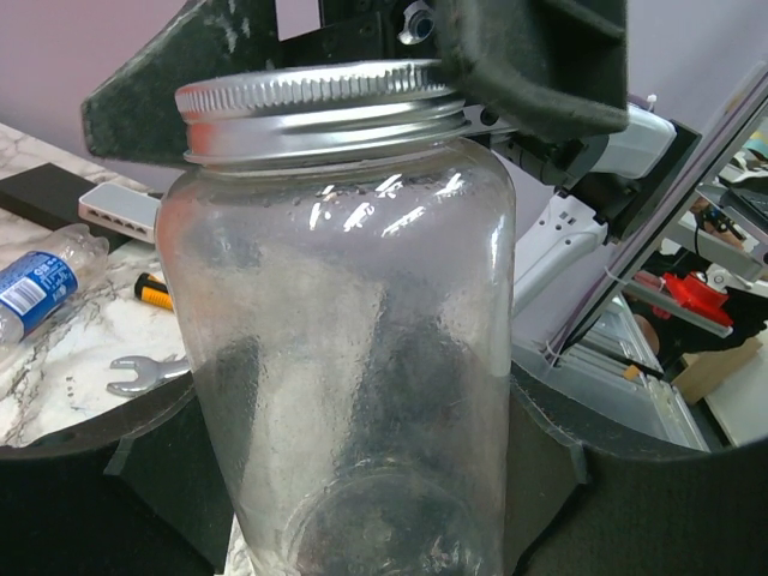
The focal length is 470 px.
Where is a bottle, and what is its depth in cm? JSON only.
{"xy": [65, 263], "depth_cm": 48.3}
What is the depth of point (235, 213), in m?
0.072
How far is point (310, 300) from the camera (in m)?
0.074
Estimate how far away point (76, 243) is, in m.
0.503
